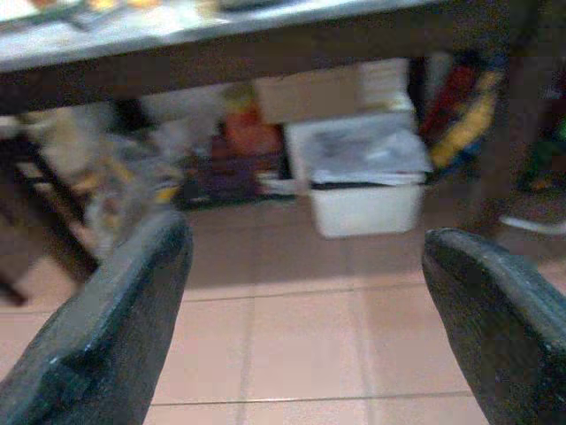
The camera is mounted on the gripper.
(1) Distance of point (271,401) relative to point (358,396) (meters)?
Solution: Somewhere around 0.192 meters.
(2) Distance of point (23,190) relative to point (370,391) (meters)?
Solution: Somewhere around 0.888 meters.
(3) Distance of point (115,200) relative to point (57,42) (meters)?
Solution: Somewhere around 0.639 meters.
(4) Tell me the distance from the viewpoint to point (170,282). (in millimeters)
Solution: I'd estimate 83 millimeters.
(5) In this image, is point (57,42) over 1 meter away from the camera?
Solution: no
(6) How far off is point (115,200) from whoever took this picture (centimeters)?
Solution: Depth: 109.4 centimeters.
